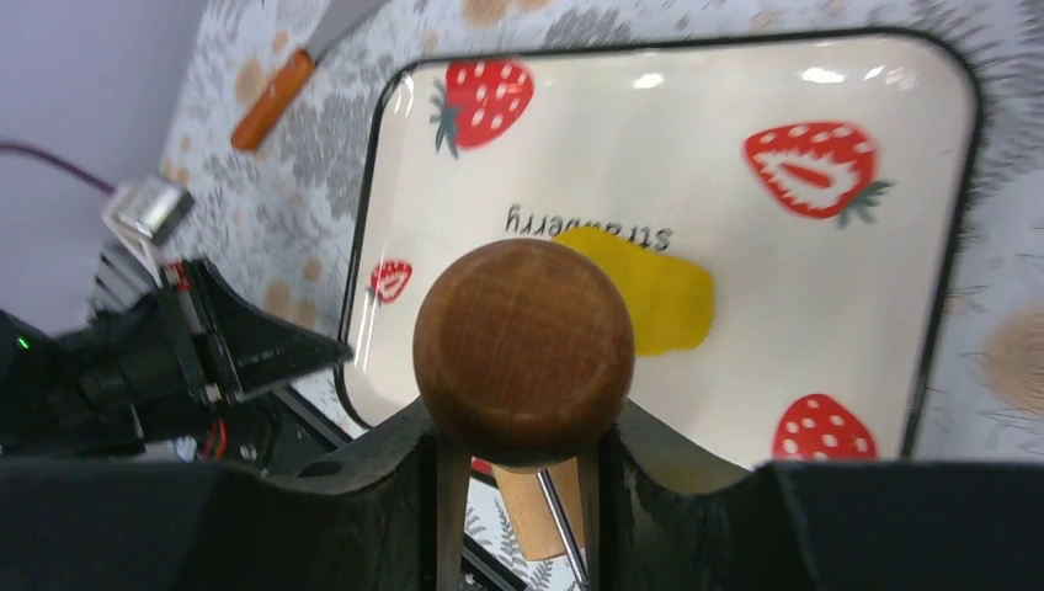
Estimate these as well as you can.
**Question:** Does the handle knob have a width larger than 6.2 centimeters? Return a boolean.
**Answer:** False

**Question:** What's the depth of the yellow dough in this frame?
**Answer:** It's about 28.7 centimeters away.

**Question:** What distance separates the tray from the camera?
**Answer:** 26.9 centimeters.

